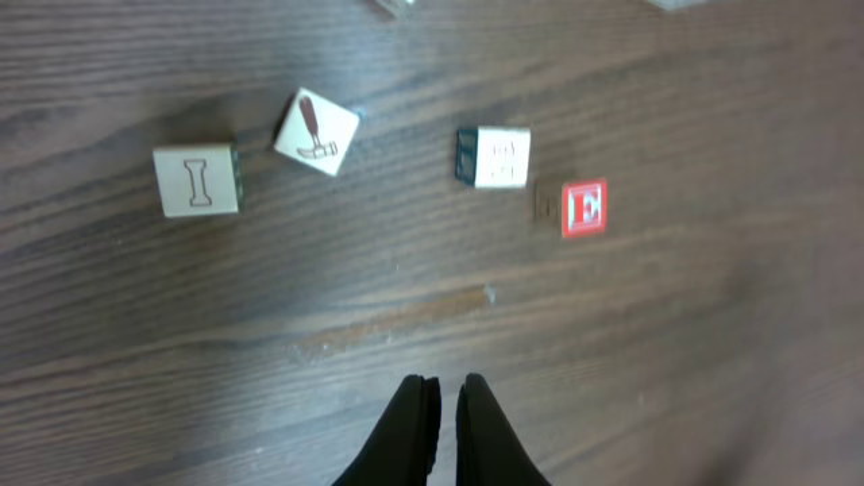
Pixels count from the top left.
Q1. How broad is the pale wooden cube located at [196, 168]?
A. 2.0 in
B. 1.3 in
A1. B. 1.3 in

